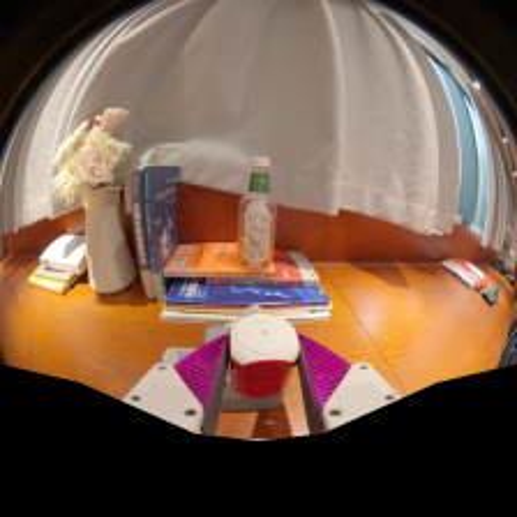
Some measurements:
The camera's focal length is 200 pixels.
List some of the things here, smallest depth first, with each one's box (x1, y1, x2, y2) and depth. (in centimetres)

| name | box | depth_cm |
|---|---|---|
| blue book | [132, 171, 155, 300] | 25.0 |
| dark blue upright book | [143, 166, 180, 300] | 30.2 |
| clear plastic bottle | [238, 157, 277, 270] | 32.2 |
| white vase | [83, 187, 136, 293] | 32.8 |
| blue book | [164, 279, 330, 307] | 33.7 |
| orange book | [164, 242, 205, 277] | 38.4 |
| orange book | [196, 242, 275, 277] | 39.8 |

